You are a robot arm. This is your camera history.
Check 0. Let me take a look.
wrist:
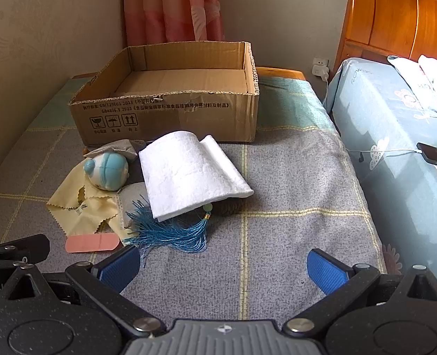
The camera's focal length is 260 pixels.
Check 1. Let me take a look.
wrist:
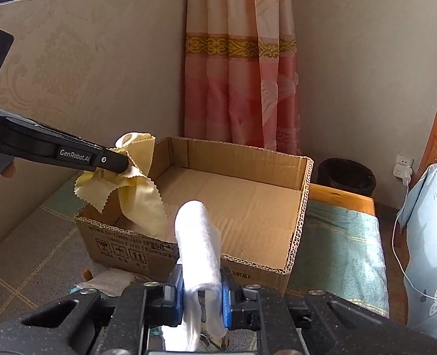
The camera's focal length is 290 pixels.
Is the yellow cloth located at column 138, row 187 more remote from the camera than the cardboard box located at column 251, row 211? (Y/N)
N
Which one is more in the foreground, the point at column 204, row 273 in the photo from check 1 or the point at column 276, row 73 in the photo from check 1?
the point at column 204, row 273 in the photo from check 1
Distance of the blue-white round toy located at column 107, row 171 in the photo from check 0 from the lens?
270 mm
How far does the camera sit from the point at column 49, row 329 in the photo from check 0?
46 mm
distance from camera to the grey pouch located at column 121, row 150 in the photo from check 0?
283 mm
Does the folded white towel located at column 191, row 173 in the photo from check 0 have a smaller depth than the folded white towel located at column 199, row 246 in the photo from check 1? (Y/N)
N
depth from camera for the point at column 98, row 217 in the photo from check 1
357 mm
